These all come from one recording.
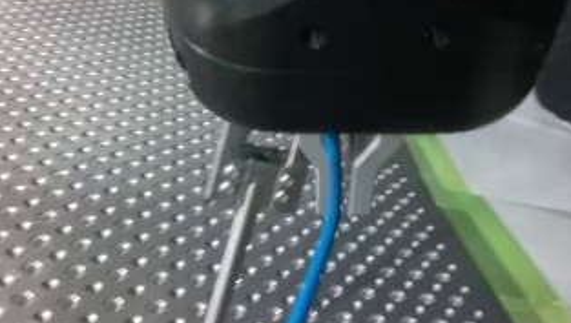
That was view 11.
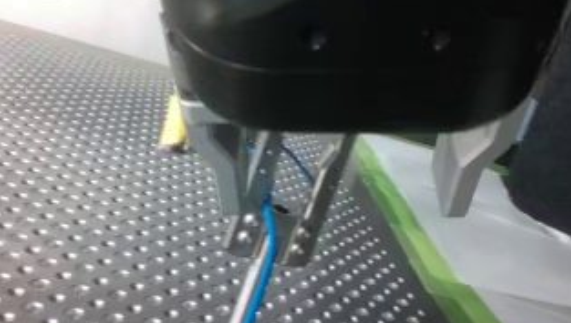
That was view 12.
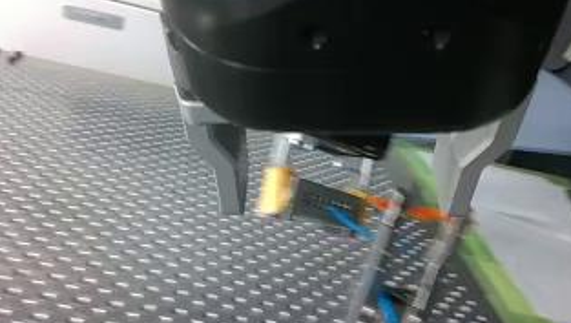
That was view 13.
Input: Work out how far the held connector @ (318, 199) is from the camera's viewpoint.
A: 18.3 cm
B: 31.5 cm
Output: B
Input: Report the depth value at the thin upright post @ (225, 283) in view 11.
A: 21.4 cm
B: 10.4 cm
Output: A
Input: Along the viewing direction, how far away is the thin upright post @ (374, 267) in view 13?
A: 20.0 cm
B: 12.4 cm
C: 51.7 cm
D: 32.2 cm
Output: A
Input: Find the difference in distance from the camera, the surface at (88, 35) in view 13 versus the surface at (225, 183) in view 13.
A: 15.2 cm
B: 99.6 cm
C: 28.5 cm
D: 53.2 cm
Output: B
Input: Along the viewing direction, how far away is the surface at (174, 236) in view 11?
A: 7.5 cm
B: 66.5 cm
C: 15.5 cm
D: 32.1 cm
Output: D
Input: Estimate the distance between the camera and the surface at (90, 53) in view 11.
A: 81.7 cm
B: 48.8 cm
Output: B
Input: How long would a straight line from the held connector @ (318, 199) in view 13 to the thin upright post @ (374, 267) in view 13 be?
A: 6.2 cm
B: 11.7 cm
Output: B
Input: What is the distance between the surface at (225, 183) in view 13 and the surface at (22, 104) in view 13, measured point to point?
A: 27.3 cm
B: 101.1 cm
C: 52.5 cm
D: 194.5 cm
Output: C
